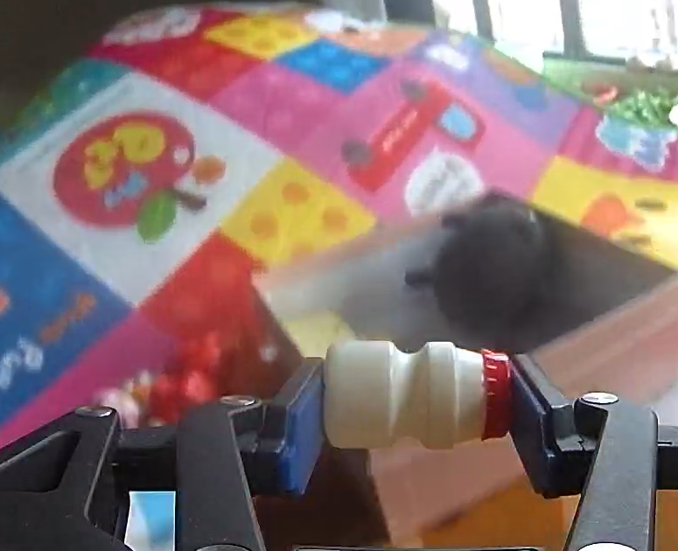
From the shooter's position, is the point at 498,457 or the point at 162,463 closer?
the point at 162,463

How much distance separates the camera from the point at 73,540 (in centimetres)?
6.7

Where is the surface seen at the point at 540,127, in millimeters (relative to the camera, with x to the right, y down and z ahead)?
(215, -159, 670)

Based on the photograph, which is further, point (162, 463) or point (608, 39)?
point (608, 39)

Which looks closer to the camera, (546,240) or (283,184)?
(546,240)

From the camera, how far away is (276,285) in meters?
0.45

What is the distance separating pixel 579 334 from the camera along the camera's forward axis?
0.984 ft

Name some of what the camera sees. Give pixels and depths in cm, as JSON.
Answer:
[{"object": "small cream yogurt-drink bottle", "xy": [403, 394], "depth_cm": 12.9}]

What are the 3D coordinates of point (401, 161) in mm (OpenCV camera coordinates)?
(58, -106, 603)

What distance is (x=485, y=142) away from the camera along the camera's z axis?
2.096ft

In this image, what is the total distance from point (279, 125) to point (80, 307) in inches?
9.91

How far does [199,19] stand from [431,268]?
0.47 metres

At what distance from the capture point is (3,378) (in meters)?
0.42

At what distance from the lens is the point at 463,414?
127 mm

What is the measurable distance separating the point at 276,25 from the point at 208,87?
0.16m

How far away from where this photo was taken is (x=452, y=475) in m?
0.30

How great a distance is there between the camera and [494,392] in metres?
0.13

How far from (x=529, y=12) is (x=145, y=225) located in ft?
10.01
